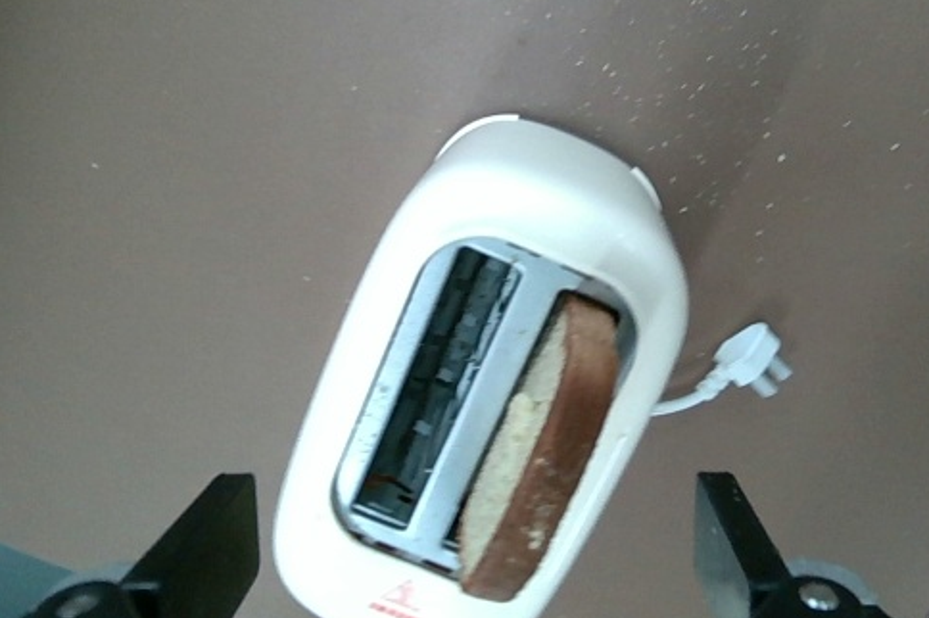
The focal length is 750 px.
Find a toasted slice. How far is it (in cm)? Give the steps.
Position in the image: (538, 455)
Edges: (474, 596), (604, 307)
Size in pixels = sqrt((604 - 474)**2 + (596 - 307)**2) = 317 px
True size ~ 10.8 cm
Distance = focal length * true size / size in pixels = 750 * 10.8 / 317 = 25.6 cm
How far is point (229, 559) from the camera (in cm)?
13.7
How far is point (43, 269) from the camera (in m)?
0.46
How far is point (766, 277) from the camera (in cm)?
44.3
